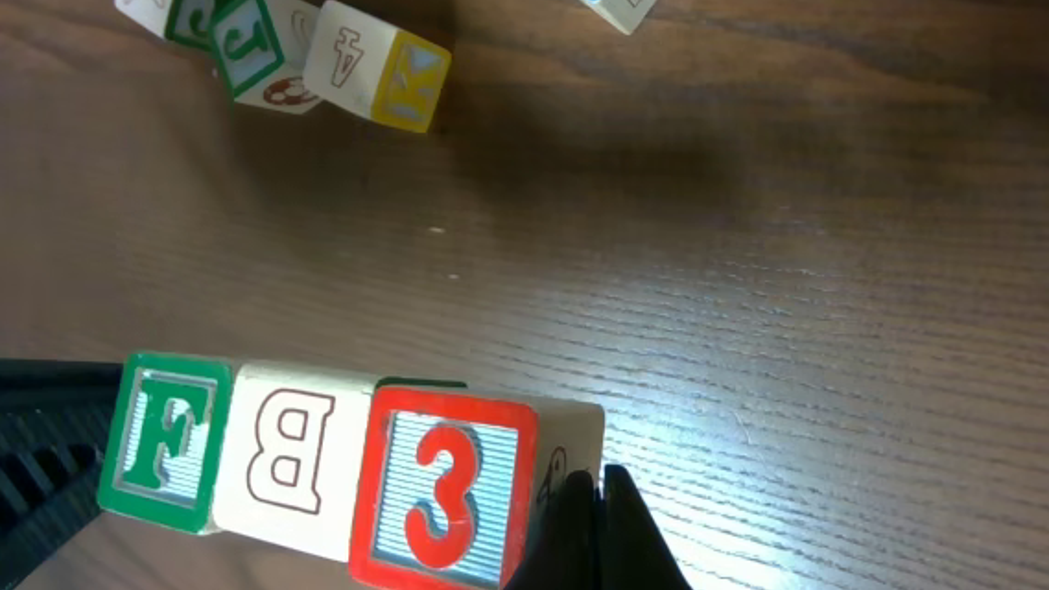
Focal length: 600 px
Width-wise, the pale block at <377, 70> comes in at 2.9cm.
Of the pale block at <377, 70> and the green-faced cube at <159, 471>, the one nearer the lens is the green-faced cube.
